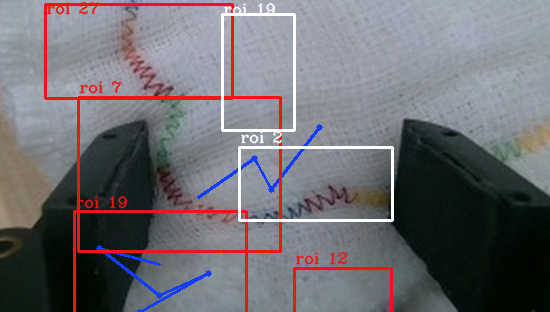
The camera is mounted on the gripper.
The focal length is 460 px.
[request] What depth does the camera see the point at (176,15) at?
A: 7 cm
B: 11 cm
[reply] B
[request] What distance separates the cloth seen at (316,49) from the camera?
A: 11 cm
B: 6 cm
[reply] A
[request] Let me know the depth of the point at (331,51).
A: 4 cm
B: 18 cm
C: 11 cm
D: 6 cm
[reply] C
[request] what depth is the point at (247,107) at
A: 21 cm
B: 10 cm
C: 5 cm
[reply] B
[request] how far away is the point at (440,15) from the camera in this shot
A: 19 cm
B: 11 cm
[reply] B
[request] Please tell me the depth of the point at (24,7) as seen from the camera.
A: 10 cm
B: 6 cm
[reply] A
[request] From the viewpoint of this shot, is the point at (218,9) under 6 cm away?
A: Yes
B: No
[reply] B
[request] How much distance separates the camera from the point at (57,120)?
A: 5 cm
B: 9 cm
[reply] B
